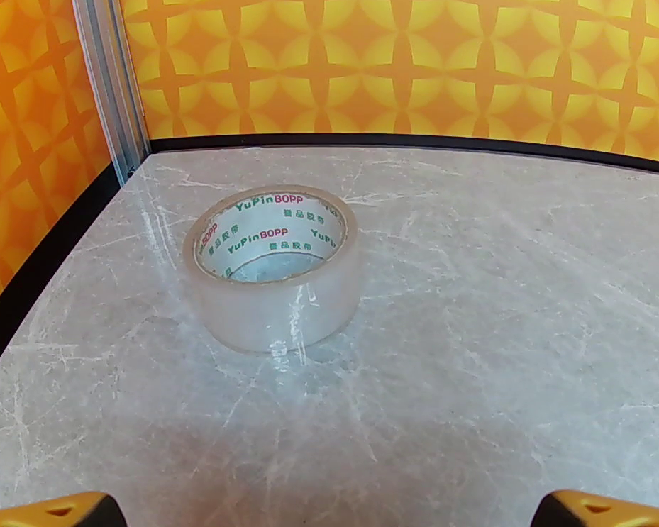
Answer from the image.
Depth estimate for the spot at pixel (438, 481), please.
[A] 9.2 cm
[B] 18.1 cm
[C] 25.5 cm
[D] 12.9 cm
B
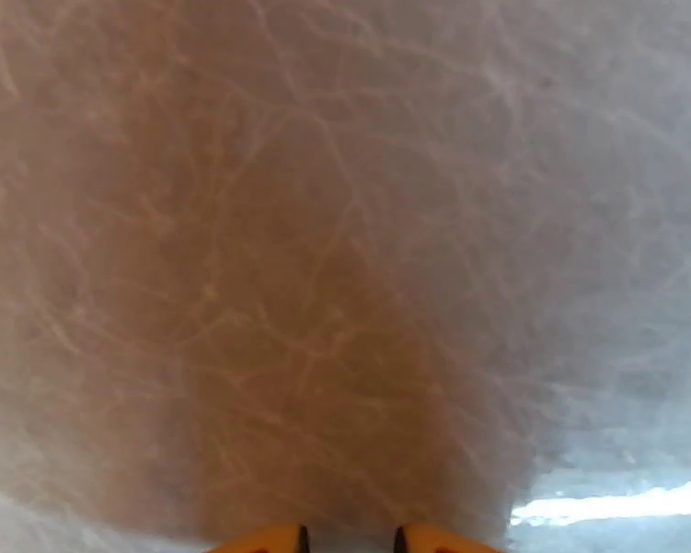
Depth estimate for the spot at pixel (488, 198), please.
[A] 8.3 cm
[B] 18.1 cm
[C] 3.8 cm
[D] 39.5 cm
A
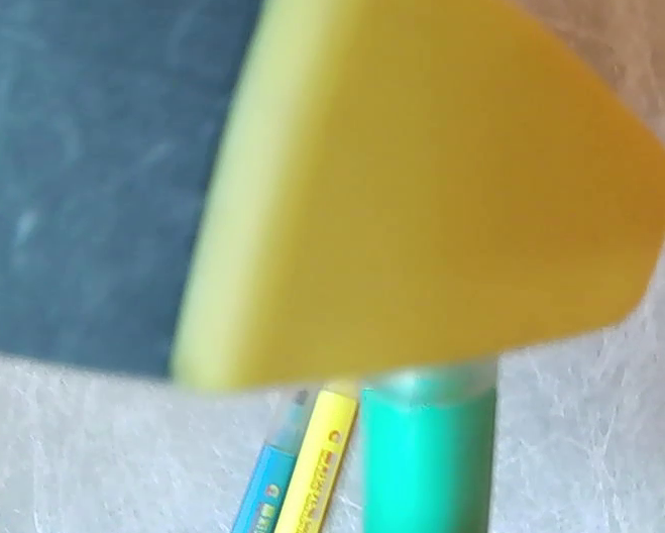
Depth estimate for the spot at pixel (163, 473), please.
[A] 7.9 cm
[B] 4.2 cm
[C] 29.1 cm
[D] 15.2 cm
C
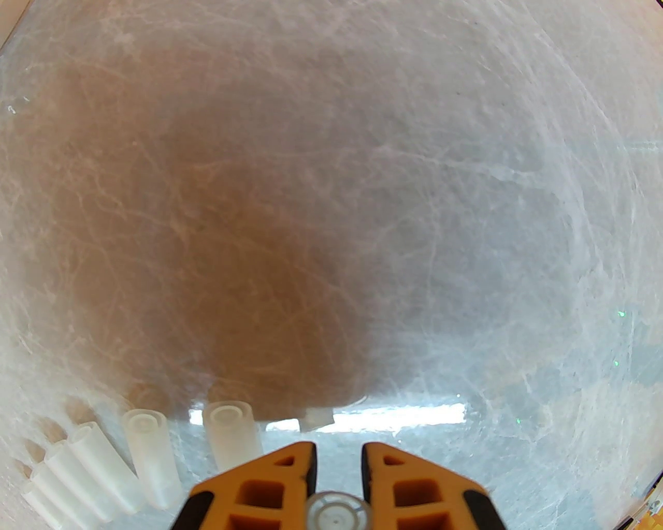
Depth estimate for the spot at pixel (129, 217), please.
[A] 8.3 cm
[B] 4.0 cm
A
